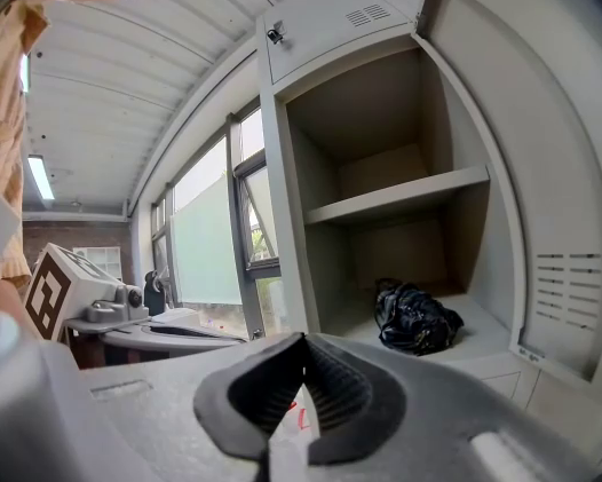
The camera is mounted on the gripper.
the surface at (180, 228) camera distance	2.2 m
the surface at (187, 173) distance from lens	2.2 m
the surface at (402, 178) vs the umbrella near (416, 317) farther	the surface at (402, 178)
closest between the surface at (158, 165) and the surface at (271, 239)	the surface at (271, 239)
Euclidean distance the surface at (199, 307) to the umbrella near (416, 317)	2.4 m
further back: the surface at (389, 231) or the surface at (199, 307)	the surface at (199, 307)
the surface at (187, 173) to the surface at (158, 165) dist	0.5 m
